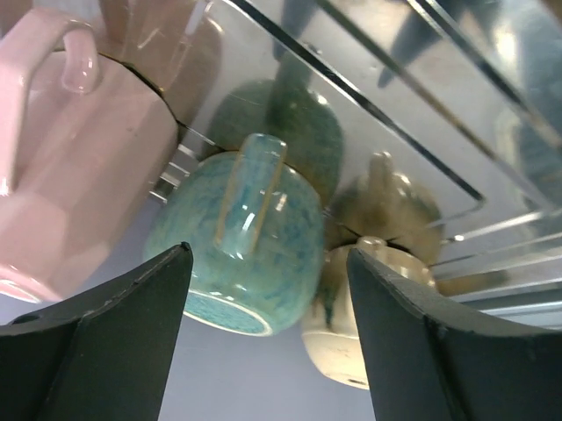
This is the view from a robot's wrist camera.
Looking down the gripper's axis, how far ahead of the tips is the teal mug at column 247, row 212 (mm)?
~15 millimeters
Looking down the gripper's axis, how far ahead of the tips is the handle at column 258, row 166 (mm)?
~28 millimeters
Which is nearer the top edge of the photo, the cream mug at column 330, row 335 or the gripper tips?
the gripper tips
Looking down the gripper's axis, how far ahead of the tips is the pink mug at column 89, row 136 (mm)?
~43 millimeters
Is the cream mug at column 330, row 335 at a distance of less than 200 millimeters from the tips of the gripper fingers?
yes
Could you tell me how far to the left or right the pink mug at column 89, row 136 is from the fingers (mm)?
left: 82 millimeters
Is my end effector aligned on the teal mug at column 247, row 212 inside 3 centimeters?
yes
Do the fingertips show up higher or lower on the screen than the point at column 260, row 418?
higher
